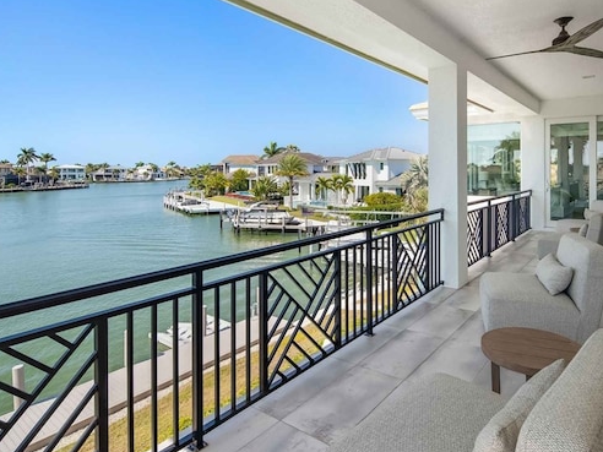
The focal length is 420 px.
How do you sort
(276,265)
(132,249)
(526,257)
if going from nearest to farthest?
(276,265) < (526,257) < (132,249)

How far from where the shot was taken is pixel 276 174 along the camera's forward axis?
3397 centimetres

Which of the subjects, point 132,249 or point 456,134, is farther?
point 132,249

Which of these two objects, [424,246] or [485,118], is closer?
[424,246]

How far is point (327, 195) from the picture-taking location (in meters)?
29.3

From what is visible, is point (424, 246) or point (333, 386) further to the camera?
point (424, 246)

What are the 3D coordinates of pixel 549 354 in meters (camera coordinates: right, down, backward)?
(1.17, 0.61, -1.89)

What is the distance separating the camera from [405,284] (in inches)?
154

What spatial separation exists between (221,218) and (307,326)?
20059 millimetres

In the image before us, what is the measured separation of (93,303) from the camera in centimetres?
1251

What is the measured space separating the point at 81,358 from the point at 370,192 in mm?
22773

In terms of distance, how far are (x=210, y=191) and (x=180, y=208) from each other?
4.20m

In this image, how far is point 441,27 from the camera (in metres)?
3.87

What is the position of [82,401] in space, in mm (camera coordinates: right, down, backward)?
(-764, 617, -1535)

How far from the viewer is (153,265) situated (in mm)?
16962

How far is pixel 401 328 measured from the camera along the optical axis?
3.21m

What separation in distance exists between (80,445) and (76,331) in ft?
28.8

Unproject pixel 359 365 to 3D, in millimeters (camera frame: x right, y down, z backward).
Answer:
(368, 877, -2602)

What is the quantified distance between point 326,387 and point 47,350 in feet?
26.2

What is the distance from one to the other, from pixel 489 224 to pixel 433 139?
80.3 inches

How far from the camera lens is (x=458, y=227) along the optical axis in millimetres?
4366

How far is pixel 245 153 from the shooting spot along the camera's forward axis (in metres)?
42.7

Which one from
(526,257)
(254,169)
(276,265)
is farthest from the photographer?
(254,169)
